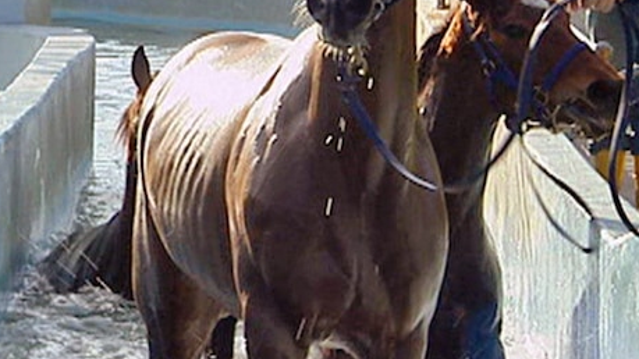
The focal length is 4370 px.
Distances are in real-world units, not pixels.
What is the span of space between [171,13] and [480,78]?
129 feet

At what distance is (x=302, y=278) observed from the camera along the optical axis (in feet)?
36.9

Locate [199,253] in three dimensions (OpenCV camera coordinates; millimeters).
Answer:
(-350, 218, 12762)

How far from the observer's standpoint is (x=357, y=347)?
11525 mm

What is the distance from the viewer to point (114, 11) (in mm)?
55155

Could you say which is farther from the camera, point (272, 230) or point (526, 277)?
point (526, 277)

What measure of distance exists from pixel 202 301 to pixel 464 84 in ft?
4.20

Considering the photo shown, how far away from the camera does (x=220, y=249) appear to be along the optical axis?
12.4 meters

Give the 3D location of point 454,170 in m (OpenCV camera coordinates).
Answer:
(0.46, -0.03, 14.76)

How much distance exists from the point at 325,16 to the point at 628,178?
12981 millimetres

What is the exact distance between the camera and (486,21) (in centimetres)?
1444

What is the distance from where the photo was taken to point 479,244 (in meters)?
15.1

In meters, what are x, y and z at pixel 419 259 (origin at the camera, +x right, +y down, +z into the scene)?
(0.26, 0.21, 11.44)

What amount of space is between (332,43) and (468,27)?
13.6 ft

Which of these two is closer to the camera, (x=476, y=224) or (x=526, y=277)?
(x=476, y=224)

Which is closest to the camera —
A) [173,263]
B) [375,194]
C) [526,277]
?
[375,194]

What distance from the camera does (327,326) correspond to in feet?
37.3

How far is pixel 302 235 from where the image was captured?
11.3 metres

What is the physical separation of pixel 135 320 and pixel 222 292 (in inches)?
287

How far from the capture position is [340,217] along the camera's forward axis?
444 inches

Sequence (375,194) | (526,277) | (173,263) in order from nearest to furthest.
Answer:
1. (375,194)
2. (173,263)
3. (526,277)

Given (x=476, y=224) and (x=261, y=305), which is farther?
(x=476, y=224)

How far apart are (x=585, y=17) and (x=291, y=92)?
13.7 m
